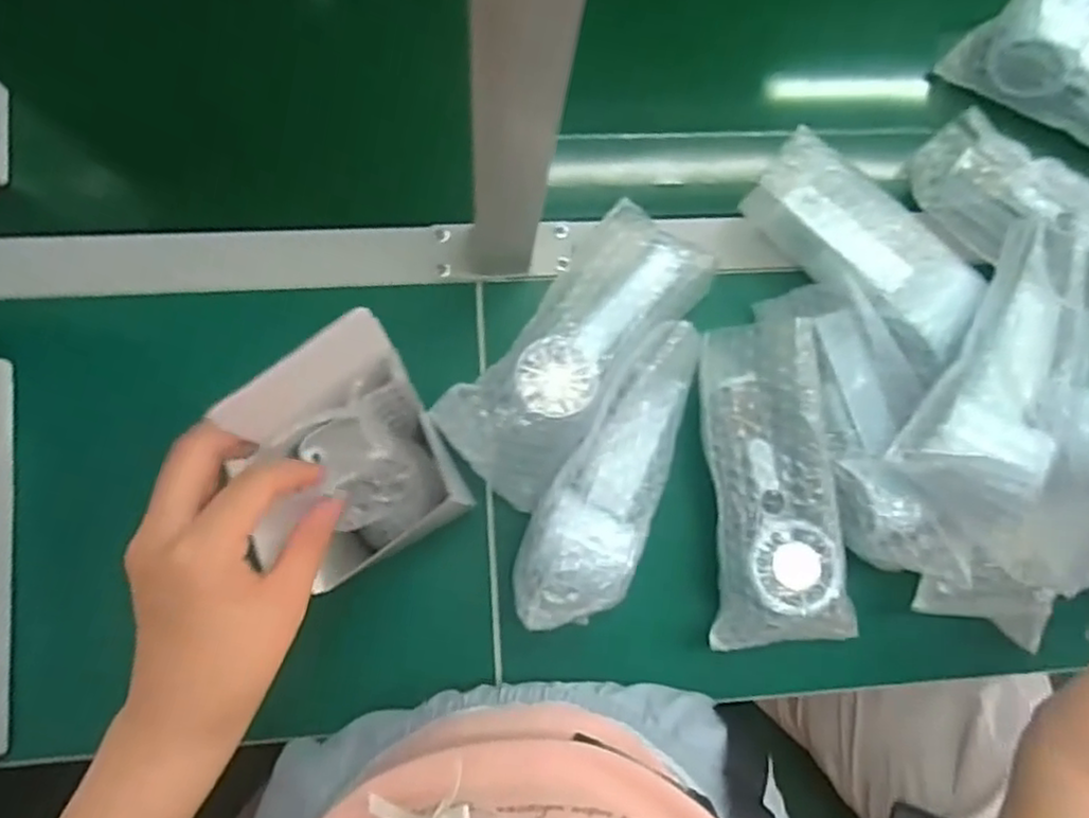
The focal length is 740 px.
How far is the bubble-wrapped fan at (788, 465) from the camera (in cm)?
45.4
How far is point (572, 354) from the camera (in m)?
0.451
